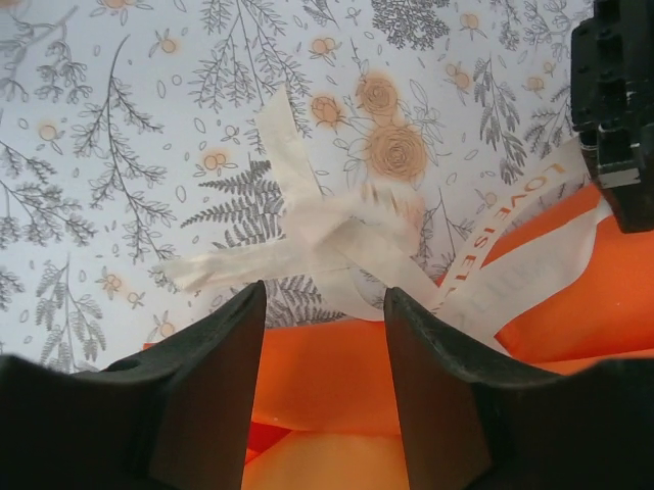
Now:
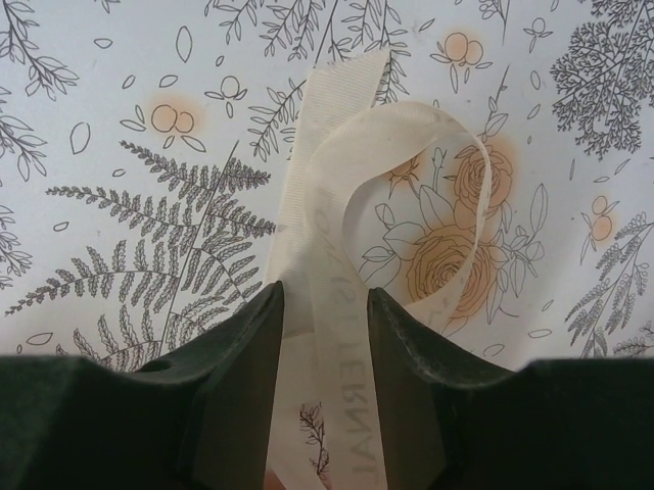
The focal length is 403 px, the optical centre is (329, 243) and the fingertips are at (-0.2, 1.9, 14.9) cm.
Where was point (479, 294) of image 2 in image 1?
[420, 153]
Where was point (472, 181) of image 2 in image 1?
[373, 100]
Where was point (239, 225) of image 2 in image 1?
[274, 190]
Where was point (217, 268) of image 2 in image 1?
[277, 218]
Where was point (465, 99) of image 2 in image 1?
[341, 66]
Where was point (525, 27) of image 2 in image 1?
[345, 16]
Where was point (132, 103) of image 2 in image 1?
[193, 164]
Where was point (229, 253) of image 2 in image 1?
[278, 207]
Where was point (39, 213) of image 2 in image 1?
[183, 239]
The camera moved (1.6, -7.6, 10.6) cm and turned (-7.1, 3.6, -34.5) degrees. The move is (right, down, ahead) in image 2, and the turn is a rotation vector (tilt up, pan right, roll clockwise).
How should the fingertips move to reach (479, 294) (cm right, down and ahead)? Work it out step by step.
Match in image 1: (420, 153)
Lens distortion: small
With the camera's turn undone = (420, 153) rotated by (7.1, -3.6, 34.5) degrees = (447, 166)
Parallax in y = 166 − 294 = -128 px
Pixels from centre = 166 − 243 = -77 px
Depth = (focal length × move down − pixels from centre × move ahead) / parallax = (403 × (-7.6) − (-77) × 10.6) / (-128) = (-3062.8 − (-816.2)) / (-128) = -2246.6 / (-128) = 17.6 cm
Right of the camera = (x − centre x) × depth / focal length = (479 − 329) × 17.6 / 403 = 6.6 cm
Down from the camera = (y − centre y) × depth / focal length = (294 − 243) × 17.6 / 403 = 2.2 cm
Offset = (right, down, depth) − fingertips = (6.6, 2.2, 17.6) − (-0.2, 1.9, 14.9) = (6.8, 0.3, 2.7) cm
Between the fingers? no
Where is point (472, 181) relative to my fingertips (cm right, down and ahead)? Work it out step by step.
Match in image 1: (373, 100)
Lens distortion: small
With the camera's turn undone = (373, 100) rotated by (7.1, -3.6, 34.5) degrees = (441, 92)
Parallax in y = 92 − 181 = -89 px
Pixels from centre = 92 − 243 = -151 px
Depth = (focal length × move down − pixels from centre × move ahead) / parallax = (403 × (-7.6) − (-151) × 10.6) / (-89) = (-3062.8 − (-1600.6)) / (-89) = -1462.2 / (-89) = 16.4 cm
Right of the camera = (x − centre x) × depth / focal length = (472 − 329) × 16.4 / 403 = 5.8 cm
Down from the camera = (y − centre y) × depth / focal length = (181 − 243) × 16.4 / 403 = -2.5 cm
Offset = (right, down, depth) − fingertips = (5.8, -2.5, 16.4) − (-0.2, 1.9, 14.9) = (6.0, -4.4, 1.5) cm
Between the fingers? no
